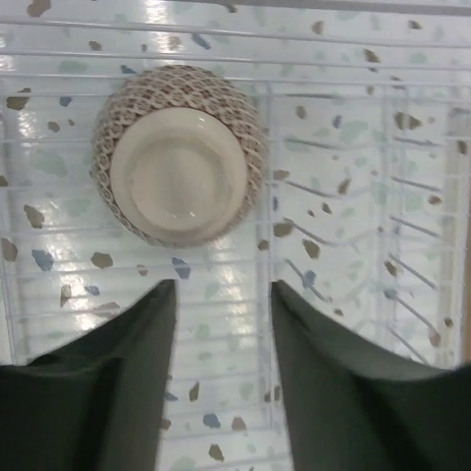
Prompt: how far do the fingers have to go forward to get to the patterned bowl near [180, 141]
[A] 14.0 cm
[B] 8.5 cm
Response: [B] 8.5 cm

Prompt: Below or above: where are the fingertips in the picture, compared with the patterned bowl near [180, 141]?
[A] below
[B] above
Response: [A] below

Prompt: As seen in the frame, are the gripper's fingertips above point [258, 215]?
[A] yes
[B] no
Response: [B] no

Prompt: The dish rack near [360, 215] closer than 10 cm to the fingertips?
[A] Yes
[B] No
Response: [B] No

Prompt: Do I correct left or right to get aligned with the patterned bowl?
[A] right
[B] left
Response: [B] left

